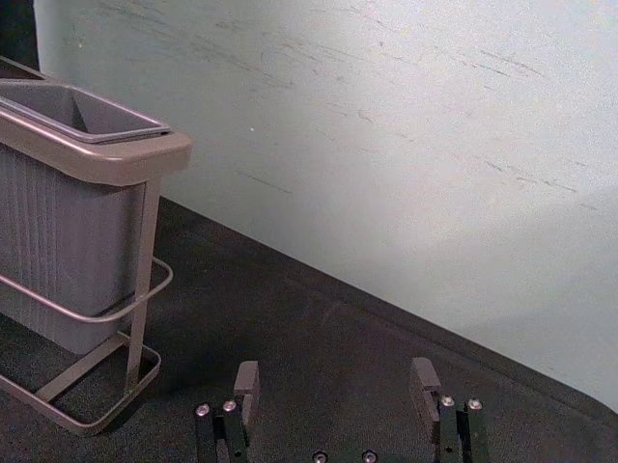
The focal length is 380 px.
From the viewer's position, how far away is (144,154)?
0.149 metres

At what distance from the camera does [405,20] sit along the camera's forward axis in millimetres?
577

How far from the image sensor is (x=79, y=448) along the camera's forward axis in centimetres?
19.9

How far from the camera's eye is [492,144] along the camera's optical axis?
0.598 meters

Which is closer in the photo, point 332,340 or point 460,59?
point 332,340

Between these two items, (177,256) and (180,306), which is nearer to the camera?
(180,306)

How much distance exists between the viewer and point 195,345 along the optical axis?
282mm

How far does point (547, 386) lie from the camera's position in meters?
0.364

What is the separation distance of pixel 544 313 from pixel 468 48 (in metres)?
0.468

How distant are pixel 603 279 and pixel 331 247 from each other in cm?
46.3

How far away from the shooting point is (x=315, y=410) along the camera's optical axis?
0.268 metres

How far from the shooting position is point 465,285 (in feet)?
2.290

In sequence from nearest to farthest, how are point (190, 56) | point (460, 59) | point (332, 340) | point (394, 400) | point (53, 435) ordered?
point (53, 435), point (394, 400), point (332, 340), point (460, 59), point (190, 56)

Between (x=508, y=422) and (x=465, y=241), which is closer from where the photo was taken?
(x=508, y=422)

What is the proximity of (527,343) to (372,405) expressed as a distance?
1.819 feet

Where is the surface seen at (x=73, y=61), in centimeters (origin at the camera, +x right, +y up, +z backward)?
(-49.1, 35.9, -78.9)

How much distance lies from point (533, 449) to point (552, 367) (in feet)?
1.640

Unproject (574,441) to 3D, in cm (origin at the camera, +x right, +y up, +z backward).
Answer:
(22.4, -17.6, -31.8)

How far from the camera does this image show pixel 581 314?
2.134ft

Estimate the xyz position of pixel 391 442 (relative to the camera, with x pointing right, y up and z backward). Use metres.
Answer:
(0.059, -0.149, -0.267)

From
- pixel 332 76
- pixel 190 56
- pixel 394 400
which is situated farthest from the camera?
pixel 190 56

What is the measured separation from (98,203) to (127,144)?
0.029 metres

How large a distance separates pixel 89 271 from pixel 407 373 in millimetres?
263
